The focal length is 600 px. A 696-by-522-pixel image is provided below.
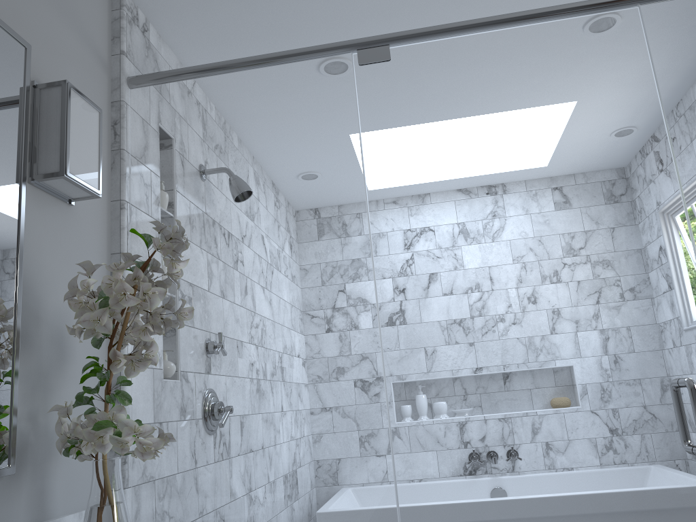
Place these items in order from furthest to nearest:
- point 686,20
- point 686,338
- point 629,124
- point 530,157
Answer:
point 530,157 > point 629,124 > point 686,20 > point 686,338

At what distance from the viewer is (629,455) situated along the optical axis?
500cm

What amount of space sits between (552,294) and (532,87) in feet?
6.71

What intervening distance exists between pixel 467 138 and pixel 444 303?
2.00 m

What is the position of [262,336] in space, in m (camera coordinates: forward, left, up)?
(5.57, 0.79, -0.69)

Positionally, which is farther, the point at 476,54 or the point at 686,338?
the point at 476,54

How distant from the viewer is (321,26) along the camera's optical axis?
224 cm

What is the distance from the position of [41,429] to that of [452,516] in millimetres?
3625

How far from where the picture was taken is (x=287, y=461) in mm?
5146

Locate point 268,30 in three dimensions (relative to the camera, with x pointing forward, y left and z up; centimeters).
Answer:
(224, 29, 86)

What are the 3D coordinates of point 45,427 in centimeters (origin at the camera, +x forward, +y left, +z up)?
(137, 69, -38)

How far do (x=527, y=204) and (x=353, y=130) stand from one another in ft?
6.67

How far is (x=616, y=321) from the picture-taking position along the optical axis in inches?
222

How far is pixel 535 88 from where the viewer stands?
19.4 feet

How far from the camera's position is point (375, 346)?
239 inches

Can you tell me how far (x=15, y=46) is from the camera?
4.55 ft

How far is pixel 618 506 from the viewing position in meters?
4.14

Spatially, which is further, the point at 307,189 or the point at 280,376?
the point at 307,189

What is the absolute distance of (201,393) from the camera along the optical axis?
15.5 ft

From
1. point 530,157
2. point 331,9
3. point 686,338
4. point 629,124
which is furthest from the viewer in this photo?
point 530,157

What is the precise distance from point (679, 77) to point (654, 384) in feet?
9.50

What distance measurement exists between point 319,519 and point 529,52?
4.61 metres
